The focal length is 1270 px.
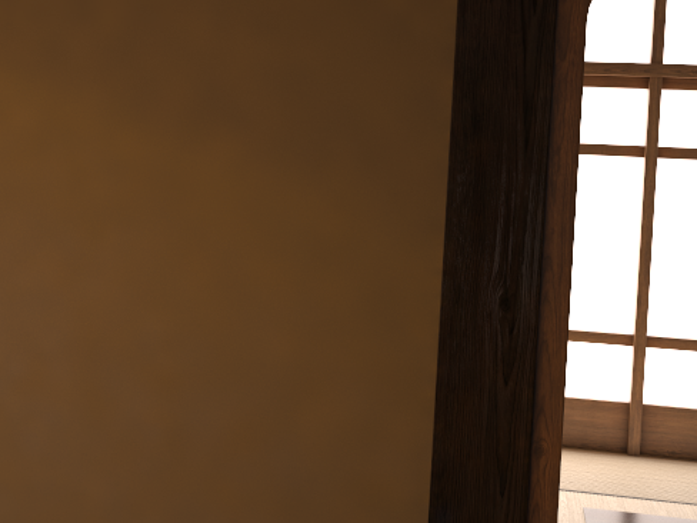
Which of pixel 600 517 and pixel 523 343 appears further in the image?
pixel 600 517

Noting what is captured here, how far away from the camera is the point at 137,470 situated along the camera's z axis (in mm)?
2974

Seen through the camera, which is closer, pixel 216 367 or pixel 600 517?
pixel 216 367

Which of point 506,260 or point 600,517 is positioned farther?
point 600,517

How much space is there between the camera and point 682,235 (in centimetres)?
1103

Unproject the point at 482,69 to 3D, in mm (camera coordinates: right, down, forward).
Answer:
(290, -421, 2806)

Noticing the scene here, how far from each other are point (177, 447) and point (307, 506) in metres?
0.33

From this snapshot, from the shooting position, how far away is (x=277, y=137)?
288 cm

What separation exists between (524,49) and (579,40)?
0.38 ft

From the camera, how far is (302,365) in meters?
2.91

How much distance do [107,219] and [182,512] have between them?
707 mm

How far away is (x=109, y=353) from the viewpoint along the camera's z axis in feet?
9.73

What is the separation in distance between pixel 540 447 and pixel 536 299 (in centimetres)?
32

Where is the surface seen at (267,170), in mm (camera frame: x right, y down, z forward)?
(-185, -207, 2891)

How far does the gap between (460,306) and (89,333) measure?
34.2 inches

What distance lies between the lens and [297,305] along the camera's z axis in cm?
290

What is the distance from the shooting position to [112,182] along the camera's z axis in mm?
2942

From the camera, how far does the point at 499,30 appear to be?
9.17 ft

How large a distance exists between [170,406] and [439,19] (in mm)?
1078

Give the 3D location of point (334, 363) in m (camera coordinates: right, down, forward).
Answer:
(-0.03, 0.23, 2.89)

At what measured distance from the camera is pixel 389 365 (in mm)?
2878
